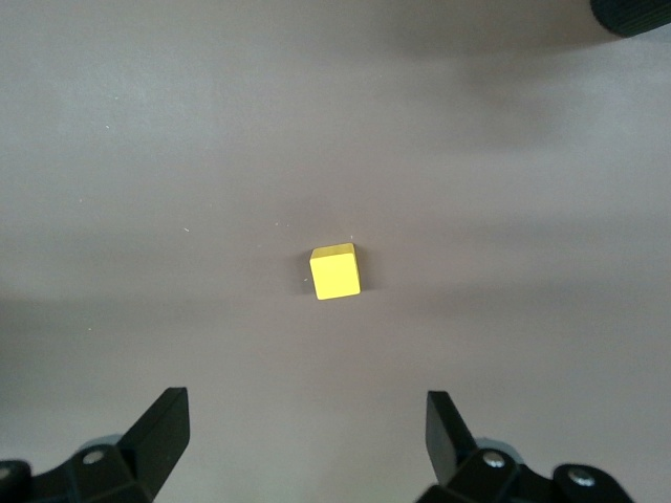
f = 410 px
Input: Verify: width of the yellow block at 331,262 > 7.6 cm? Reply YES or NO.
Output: NO
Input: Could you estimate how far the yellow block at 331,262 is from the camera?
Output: The yellow block at 331,262 sits about 17.6 in away.
